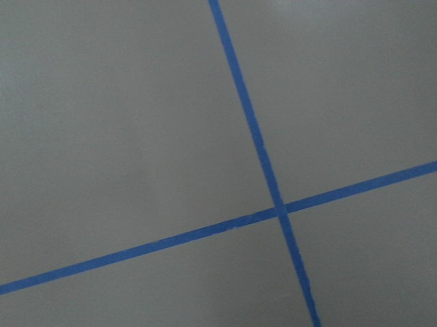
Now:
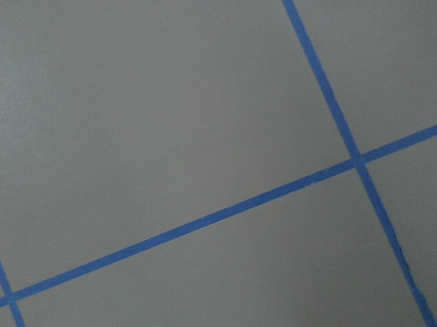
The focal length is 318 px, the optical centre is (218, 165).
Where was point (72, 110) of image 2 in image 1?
[13, 130]
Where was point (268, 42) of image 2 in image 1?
[207, 87]
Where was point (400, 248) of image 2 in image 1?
[313, 301]
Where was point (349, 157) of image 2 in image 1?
[272, 205]
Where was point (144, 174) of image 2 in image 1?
[74, 201]
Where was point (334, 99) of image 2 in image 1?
[264, 148]
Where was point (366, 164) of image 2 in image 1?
[288, 214]
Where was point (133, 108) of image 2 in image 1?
[72, 135]
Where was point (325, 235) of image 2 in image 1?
[242, 280]
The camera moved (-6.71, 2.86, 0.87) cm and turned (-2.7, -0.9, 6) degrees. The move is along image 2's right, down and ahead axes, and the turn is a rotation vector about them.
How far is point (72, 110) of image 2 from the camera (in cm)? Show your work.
Same point in image 1: (13, 130)
Lens distortion: small
With the camera's turn undone = (13, 130) rotated by (2.7, 0.9, -6) degrees = (16, 137)
Parallax in x = 16 - 72 = -56 px
Pixels from centre = 16 - 218 = -202 px
Depth = (focal length * move right - pixels from centre * move ahead) / parallax = (318 * (-6.71) - (-202) * 0.87) / (-56) = (-2133.78 - (-175.74)) / (-56) = -1958.04 / (-56) = 35.0 cm
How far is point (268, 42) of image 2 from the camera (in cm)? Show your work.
Same point in image 1: (207, 87)
Lens distortion: small
With the camera's turn undone = (207, 87) rotated by (2.7, 0.9, -6) degrees = (203, 72)
Parallax in x = 203 - 268 = -65 px
Pixels from centre = 203 - 218 = -15 px
Depth = (focal length * move right - pixels from centre * move ahead) / parallax = (318 * (-6.71) - (-15) * 0.87) / (-65) = (-2133.78 - (-13.05)) / (-65) = -2120.73 / (-65) = 32.6 cm
